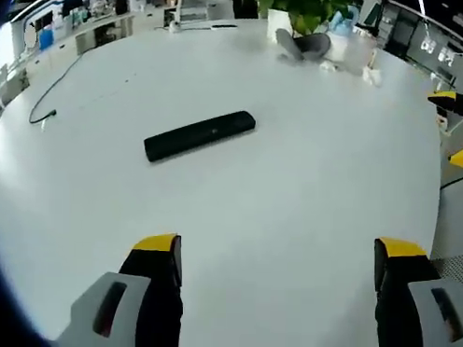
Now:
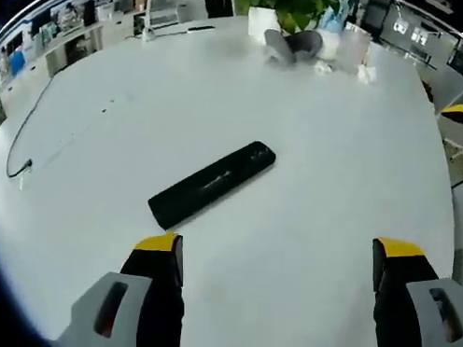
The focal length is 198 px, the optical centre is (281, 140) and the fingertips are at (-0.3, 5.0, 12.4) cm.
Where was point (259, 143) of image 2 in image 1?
[247, 114]
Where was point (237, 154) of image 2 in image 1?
[224, 118]
